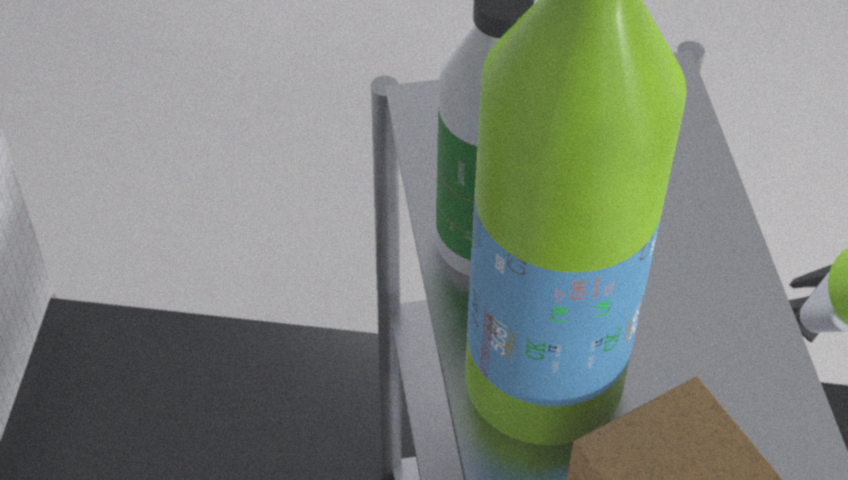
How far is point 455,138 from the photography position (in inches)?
30.44

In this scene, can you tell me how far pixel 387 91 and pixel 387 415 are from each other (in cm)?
39.6

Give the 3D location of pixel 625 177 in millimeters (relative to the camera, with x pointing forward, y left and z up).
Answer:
(618, -85, 26)

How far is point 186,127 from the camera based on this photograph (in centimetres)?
256.2

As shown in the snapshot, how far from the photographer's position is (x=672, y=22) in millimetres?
2733

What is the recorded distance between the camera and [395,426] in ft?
4.178

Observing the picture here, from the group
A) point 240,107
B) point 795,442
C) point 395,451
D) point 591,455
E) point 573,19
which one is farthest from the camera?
point 240,107

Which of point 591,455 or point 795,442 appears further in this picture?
point 795,442

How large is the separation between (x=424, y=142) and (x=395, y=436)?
435 mm

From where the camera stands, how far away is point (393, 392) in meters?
1.229

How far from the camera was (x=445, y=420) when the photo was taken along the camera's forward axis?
108.0 centimetres

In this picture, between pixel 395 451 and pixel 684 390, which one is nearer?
pixel 684 390

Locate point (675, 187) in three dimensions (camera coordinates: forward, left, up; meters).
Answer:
(0.900, -0.154, 0.032)

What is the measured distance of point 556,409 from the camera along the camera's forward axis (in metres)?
0.760

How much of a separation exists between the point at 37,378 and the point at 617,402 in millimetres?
767

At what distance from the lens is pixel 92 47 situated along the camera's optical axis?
2681mm

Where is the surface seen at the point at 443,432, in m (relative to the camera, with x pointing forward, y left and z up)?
(1.074, -0.014, -0.141)

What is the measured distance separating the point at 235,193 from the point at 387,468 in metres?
1.209

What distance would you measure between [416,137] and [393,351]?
0.300 meters

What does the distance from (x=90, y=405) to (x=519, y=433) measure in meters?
0.700

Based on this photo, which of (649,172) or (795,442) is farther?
(795,442)

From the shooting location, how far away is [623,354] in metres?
0.749

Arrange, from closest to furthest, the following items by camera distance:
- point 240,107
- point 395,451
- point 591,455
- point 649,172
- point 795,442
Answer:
point 649,172 < point 591,455 < point 795,442 < point 395,451 < point 240,107
